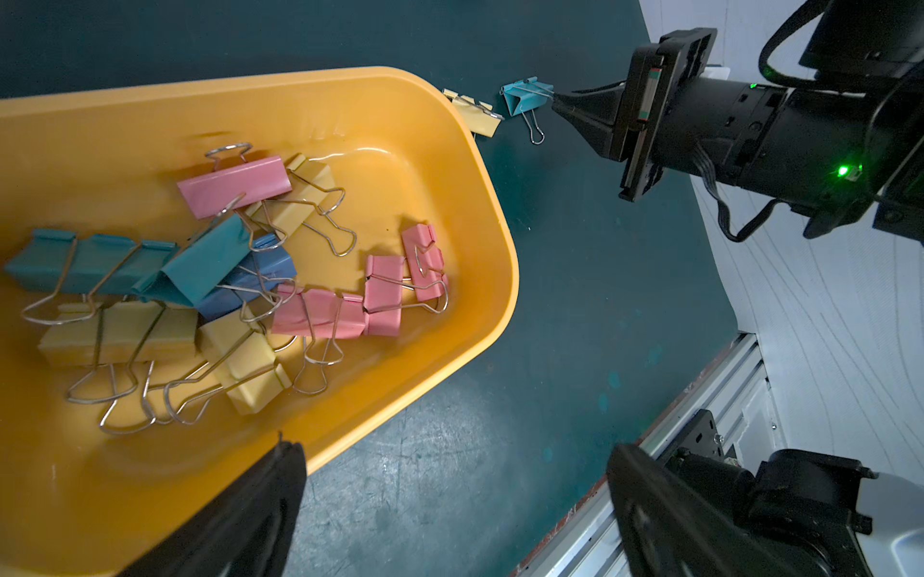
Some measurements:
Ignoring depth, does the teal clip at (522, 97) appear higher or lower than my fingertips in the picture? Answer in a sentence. In the picture, the teal clip at (522, 97) appears higher than the fingertips.
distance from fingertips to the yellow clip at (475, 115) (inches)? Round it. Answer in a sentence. The separation between the fingertips and the yellow clip at (475, 115) measures 10in.
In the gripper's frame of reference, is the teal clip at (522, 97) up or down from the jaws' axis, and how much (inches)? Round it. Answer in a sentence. The up/down move of the end effector in its own frame that lines it up with the teal clip at (522, 97) is 4in up.
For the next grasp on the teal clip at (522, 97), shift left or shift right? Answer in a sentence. To line up with the teal clip at (522, 97), the gripper must shift right.
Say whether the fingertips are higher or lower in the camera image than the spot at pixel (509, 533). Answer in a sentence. The fingertips are higher in the camera image.
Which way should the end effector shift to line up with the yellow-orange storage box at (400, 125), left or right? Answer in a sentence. With respect to the fingers, the yellow-orange storage box at (400, 125) is located on the left.
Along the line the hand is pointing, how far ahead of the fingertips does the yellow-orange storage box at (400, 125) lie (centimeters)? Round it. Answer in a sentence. Along where the gripper points, the separation between its tips and the yellow-orange storage box at (400, 125) is 17cm.
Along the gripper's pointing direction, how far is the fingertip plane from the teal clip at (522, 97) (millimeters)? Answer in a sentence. To be level with the teal clip at (522, 97), the gripper must still advance 280mm.
